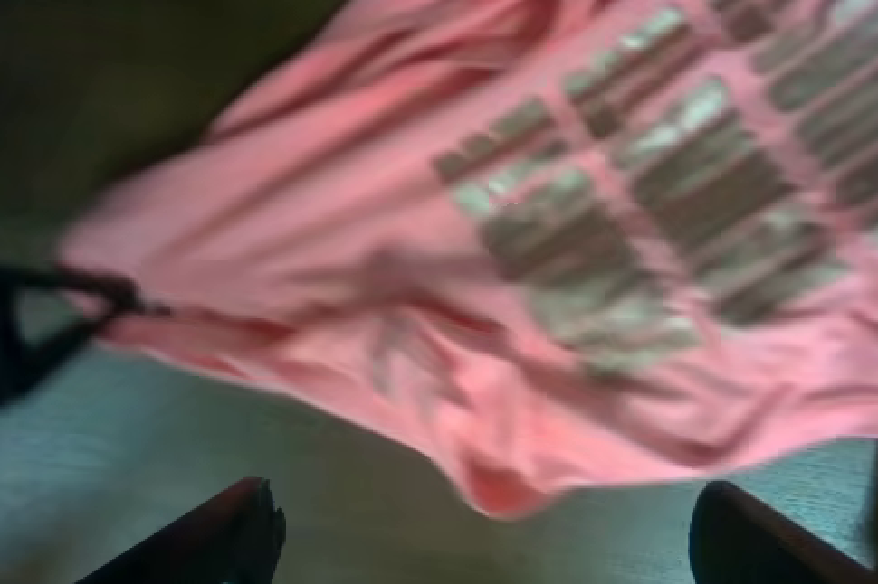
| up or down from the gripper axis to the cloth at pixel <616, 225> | down |
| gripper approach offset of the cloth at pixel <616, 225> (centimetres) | 21.5 |
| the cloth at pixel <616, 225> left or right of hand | right |
